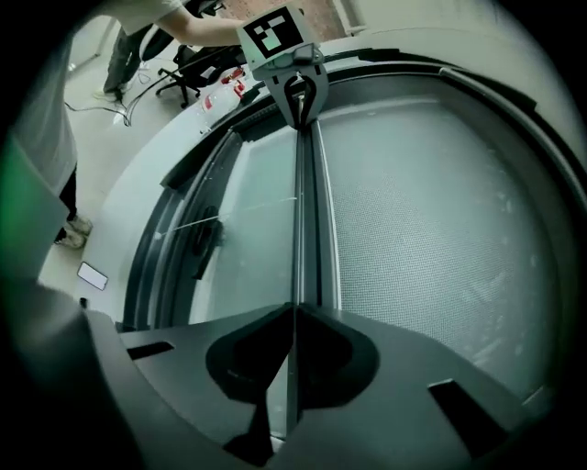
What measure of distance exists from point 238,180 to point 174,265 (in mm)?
279

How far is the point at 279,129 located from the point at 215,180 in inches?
10.67

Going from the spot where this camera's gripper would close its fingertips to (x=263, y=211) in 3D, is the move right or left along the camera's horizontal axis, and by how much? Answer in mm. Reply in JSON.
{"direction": "left", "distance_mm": 57}

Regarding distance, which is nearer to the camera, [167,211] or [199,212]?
[199,212]

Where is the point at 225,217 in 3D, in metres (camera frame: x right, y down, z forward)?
(-0.174, -0.046, 0.318)

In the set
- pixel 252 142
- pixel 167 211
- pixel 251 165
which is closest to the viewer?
pixel 251 165

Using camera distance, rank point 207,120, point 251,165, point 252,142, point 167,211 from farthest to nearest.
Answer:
point 207,120, point 167,211, point 252,142, point 251,165

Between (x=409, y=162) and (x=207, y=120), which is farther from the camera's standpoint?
(x=207, y=120)

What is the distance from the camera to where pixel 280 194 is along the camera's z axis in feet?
0.895

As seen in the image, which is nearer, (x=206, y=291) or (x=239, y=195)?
(x=206, y=291)

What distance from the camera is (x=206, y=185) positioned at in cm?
31.6

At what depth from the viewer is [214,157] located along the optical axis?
0.353m

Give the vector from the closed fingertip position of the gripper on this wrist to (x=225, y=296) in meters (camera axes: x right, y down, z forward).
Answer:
(-0.122, 0.060, 0.120)

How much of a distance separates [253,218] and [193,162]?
58.4cm

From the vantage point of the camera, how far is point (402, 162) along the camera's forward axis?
18.6 cm

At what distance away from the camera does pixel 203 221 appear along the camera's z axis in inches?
10.79

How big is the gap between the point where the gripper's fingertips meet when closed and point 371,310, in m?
0.100

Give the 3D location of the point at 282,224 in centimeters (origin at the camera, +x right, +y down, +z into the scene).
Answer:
(-2.2, -1.9, 23.9)

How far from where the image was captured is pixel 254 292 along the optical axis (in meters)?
0.207

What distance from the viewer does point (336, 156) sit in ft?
0.829

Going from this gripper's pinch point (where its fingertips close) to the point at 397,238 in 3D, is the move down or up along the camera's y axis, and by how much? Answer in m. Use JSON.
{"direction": "up", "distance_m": 0.050}

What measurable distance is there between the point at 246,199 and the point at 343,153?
240 mm

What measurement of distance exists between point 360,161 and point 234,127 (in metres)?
0.453

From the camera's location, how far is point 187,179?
0.637 m

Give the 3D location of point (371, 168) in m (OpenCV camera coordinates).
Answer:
(0.129, -0.116, 0.207)

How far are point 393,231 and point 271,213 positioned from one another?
20.3 centimetres

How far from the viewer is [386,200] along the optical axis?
0.575ft
